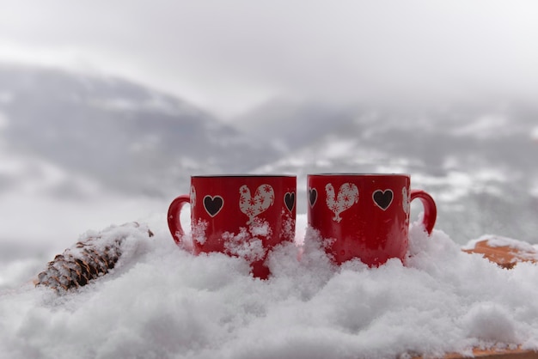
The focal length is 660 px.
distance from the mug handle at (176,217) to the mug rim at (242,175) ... 0.08m
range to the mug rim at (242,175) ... 0.51m
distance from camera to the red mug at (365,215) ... 0.52m
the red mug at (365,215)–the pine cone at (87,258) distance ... 0.22m
